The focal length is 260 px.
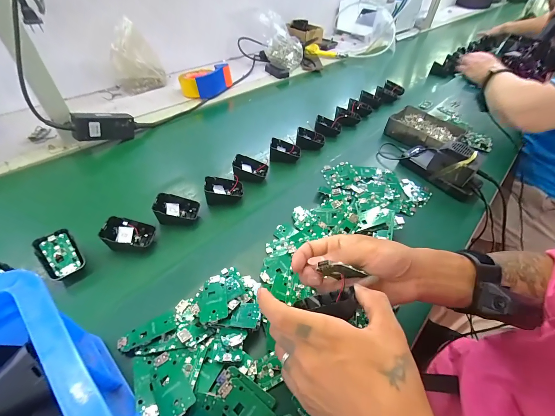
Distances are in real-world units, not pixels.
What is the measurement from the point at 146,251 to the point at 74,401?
26.3cm

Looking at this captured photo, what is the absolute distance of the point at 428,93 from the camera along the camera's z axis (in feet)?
3.432

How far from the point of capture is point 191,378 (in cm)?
27.1

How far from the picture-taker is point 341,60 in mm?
1093

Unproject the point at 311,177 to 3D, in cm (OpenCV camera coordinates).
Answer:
(7.2, -6.6, 55.6)

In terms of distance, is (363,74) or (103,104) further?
(363,74)

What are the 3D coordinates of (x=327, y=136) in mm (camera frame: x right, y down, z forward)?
(123, -176, 640)

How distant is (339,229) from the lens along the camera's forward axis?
1.391 ft

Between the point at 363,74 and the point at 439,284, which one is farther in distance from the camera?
the point at 363,74

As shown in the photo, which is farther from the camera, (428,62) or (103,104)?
(428,62)

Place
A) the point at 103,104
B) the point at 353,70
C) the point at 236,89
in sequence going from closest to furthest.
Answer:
the point at 103,104
the point at 236,89
the point at 353,70

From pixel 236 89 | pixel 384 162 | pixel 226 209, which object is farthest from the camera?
pixel 236 89

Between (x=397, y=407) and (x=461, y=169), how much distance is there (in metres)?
0.465

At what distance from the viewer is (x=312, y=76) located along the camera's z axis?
1.003m

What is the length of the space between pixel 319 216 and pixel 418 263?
18.9 centimetres

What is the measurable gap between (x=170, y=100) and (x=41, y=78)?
13.80 inches

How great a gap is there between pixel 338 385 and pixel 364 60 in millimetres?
1236

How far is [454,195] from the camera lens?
532mm

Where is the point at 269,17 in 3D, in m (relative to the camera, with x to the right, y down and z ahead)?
(-0.028, -0.697, 0.960)

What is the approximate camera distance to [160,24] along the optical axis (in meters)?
1.033

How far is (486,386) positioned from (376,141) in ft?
1.686

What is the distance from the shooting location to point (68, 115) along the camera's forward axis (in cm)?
52.9

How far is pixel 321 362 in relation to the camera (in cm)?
19.3
